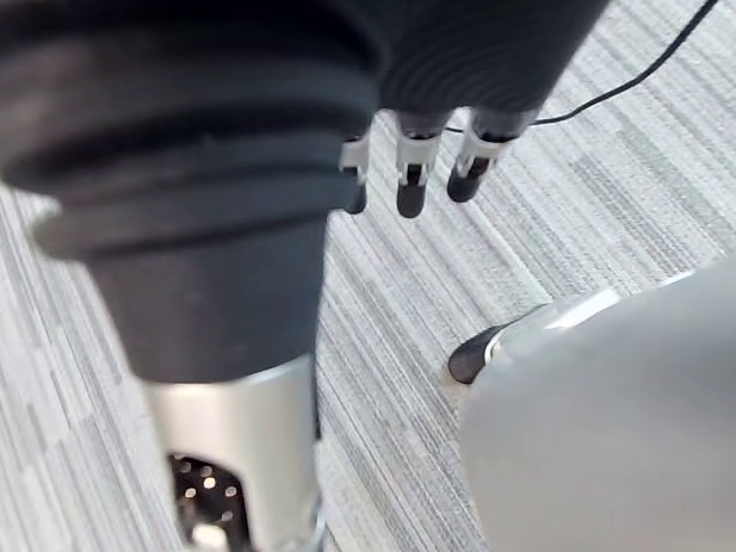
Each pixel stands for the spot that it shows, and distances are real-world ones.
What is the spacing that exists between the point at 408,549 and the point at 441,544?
0.190ft

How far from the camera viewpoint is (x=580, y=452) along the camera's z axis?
0.184m

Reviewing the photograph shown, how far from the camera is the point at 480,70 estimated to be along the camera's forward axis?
65 millimetres

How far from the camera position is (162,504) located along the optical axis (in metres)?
0.744

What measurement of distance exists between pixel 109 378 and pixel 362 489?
2.173 ft

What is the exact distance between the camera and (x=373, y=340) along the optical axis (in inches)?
25.43

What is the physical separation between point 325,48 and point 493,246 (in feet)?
1.924

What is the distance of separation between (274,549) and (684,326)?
194mm

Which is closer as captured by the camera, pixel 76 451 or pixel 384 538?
pixel 384 538

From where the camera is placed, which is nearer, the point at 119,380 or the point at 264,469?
the point at 264,469

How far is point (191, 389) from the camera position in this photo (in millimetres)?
67

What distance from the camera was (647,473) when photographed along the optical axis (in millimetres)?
157

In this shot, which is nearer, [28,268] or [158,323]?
[158,323]

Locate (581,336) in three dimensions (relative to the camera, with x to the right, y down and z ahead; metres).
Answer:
(0.127, 0.037, 0.216)

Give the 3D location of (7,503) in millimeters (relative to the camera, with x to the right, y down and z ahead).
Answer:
(-982, 620, 887)

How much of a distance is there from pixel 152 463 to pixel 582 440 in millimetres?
893

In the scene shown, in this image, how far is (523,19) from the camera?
6.7 centimetres

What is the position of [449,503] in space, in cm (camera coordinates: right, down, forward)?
(13.1, 36.8, 56.5)

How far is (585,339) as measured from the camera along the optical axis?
0.695 feet

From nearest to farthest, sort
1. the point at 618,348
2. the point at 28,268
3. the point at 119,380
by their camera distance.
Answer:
the point at 618,348, the point at 119,380, the point at 28,268

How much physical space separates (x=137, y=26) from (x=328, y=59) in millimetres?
30

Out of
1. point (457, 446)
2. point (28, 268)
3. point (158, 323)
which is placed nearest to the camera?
point (158, 323)

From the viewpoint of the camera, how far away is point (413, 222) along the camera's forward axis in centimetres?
65.5
